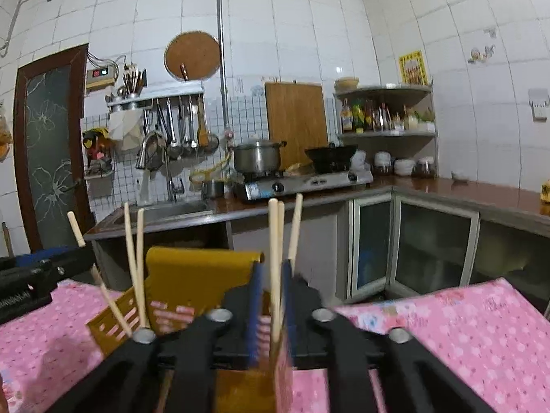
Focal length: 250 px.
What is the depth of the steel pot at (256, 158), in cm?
126.1
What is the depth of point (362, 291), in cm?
133.7
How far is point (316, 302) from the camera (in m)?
0.092
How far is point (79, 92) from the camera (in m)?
1.125
